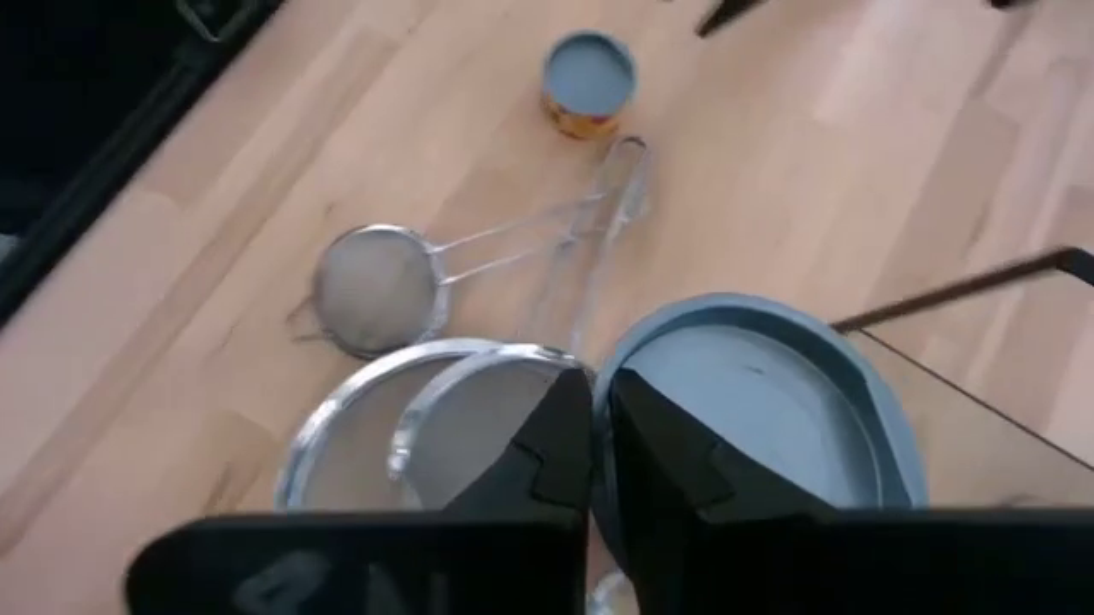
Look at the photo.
Q1. Does the can @ (590, 79) surpass 4 cm in width?
A1. Yes

Q2. distance from camera to the can @ (590, 79)?
A2. About 37.1 cm

